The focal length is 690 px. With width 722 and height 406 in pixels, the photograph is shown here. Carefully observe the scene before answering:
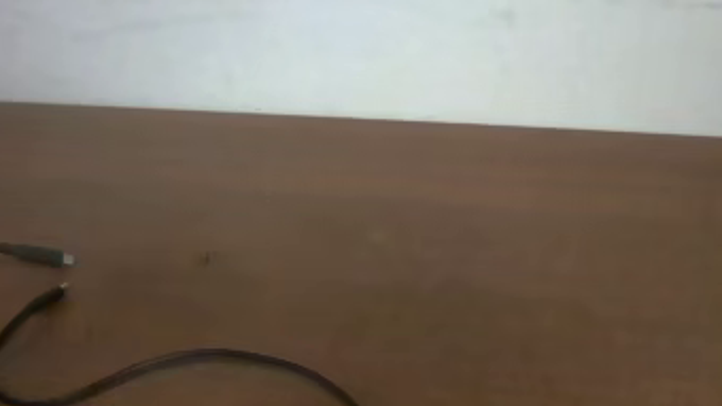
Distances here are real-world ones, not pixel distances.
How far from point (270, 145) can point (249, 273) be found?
19.8 cm

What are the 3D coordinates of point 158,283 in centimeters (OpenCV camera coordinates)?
(-12.1, 5.0, 45.2)

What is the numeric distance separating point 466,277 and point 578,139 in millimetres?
227

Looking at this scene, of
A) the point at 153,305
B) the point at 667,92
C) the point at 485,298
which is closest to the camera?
the point at 485,298

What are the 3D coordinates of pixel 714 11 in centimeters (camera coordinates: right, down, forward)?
(28.6, -15.6, 52.0)

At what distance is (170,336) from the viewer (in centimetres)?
40.3

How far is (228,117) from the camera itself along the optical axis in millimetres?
689

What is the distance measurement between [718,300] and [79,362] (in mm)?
355

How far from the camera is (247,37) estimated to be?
66.1 centimetres

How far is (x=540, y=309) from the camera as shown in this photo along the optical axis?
1.268 ft

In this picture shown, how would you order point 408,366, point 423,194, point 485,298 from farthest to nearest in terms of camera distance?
1. point 423,194
2. point 485,298
3. point 408,366

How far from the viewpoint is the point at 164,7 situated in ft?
2.207

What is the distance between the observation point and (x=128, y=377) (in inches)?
14.89

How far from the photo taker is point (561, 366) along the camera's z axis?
13.49 inches

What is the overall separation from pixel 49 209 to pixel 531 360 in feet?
1.250

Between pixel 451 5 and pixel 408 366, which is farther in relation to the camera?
pixel 451 5

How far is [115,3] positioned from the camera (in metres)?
0.686

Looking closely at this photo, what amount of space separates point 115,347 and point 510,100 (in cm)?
37.9

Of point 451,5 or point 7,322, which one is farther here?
point 451,5

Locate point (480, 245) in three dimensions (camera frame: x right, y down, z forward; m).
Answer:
(0.080, 0.028, 0.450)

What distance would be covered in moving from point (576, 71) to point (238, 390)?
390mm

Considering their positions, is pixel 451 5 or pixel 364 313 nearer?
pixel 364 313

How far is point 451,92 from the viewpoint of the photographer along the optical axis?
2.049ft
